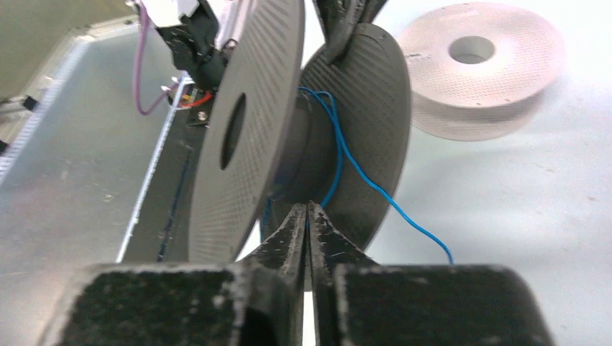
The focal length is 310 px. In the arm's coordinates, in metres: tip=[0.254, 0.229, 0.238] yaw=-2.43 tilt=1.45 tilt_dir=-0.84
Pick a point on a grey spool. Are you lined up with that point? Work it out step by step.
Grey spool: at (258, 89)
Spot straight below the gripper: (351, 299)
Error right in the image ≈ -0.023 m
Error up in the image ≈ 0.065 m
Image right, in the arm's axes = (cos(yaw), sin(yaw)) = (cos(-2.43), sin(-2.43)) = (-0.757, -0.653)
Image up, in the arm's axes = (-sin(yaw), cos(yaw)) = (0.653, -0.757)
Move = error right × image right + error up × image up = -0.023 × (-0.757, -0.653) + 0.065 × (0.653, -0.757) = (0.060, -0.034) m
Goal = tip + move = (0.254, 0.229) + (0.060, -0.034) = (0.314, 0.195) m
Distance to move = √(0.060² + (-0.034)²) = 0.069 m
Lined up (within 0.02 m)? 0.069 ≥ 0.02, so no
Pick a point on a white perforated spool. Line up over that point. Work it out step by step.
White perforated spool: at (475, 95)
Spot straight below the gripper: (351, 299)
Error right in the image ≈ 0.164 m
Error up in the image ≈ 0.203 m
Image right, in the arm's axes = (cos(yaw), sin(yaw)) = (cos(-2.43), sin(-2.43)) = (-0.757, -0.653)
Image up, in the arm's axes = (-sin(yaw), cos(yaw)) = (0.653, -0.757)
Move = error right × image right + error up × image up = 0.164 × (-0.757, -0.653) + 0.203 × (0.653, -0.757) = (0.008, -0.261) m
Goal = tip + move = (0.254, 0.229) + (0.008, -0.261) = (0.262, -0.032) m
Distance to move = √(0.008² + (-0.261)²) = 0.261 m
Already lined up (within 0.02 m)? 0.261 ≥ 0.02, so no
